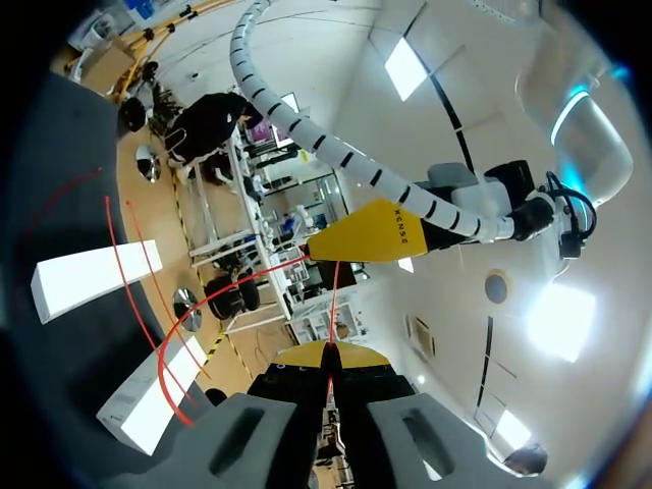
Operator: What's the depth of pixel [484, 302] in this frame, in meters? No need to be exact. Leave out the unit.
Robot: 1.80
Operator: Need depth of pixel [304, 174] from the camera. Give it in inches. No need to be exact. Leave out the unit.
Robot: 193
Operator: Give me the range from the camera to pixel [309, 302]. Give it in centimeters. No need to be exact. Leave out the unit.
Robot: 501
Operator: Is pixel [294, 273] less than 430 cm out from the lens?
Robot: yes
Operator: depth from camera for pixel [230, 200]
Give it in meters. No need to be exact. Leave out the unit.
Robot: 3.47
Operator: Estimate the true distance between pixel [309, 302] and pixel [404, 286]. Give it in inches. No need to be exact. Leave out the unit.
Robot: 89
